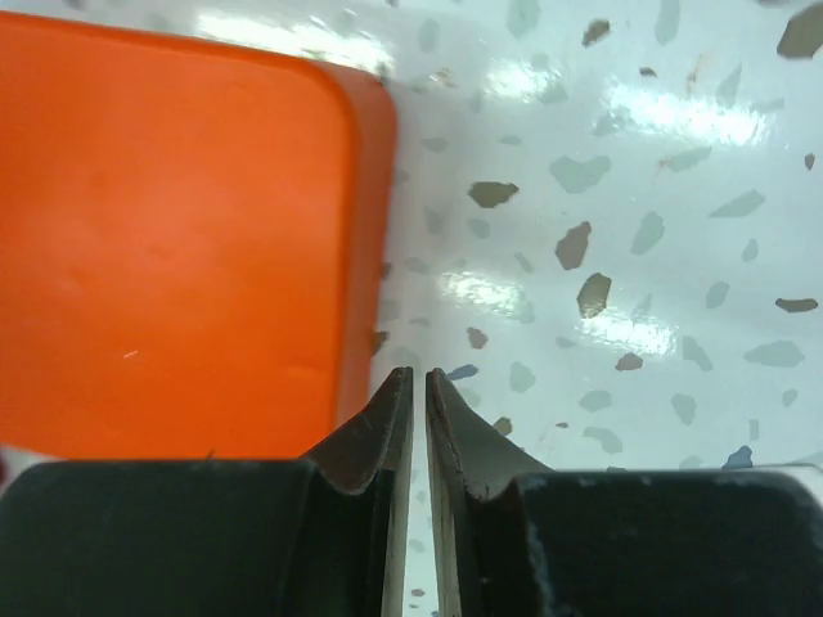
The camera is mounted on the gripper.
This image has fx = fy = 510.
Is the orange compartment box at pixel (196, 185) at a distance of less than 0.19 metres from the tips of the gripper fingers? Write 1 for yes and 0 for no.
1
